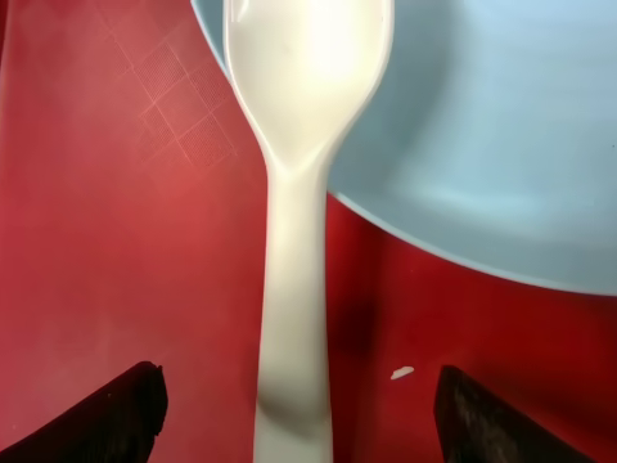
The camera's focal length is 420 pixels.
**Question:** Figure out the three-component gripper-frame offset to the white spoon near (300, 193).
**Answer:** Right: 0.001m, up: 0.041m, forward: 0.013m.

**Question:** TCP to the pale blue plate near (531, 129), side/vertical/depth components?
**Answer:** Right: 0.056m, up: 0.052m, forward: 0.028m.

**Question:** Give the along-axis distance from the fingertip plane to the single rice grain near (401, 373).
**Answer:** 0.014m.

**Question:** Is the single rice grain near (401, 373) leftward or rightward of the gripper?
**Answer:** Right.

